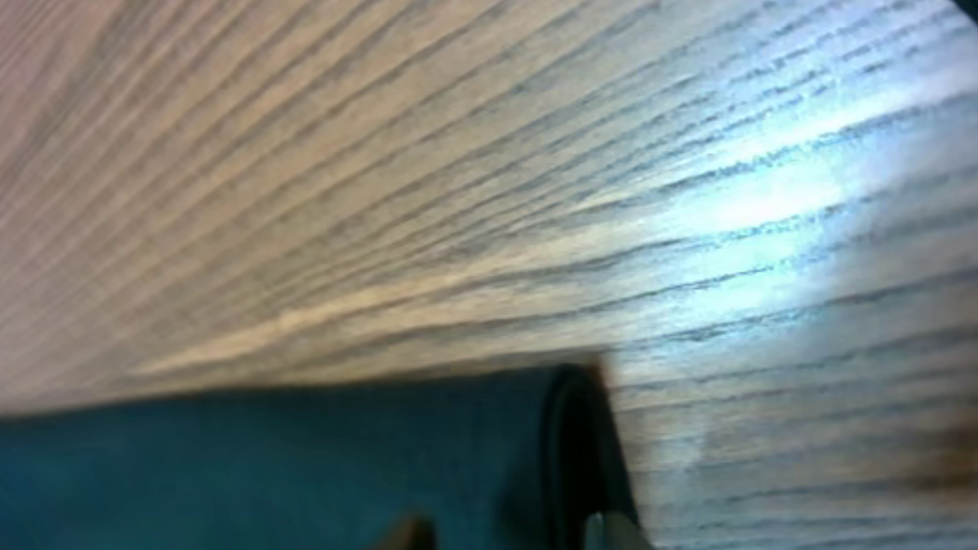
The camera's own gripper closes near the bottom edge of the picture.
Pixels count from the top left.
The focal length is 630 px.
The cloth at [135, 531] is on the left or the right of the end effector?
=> Left
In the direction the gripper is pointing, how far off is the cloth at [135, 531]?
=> About 9.2 centimetres
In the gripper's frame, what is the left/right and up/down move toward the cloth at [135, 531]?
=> 12.9 centimetres left, then 8.8 centimetres down
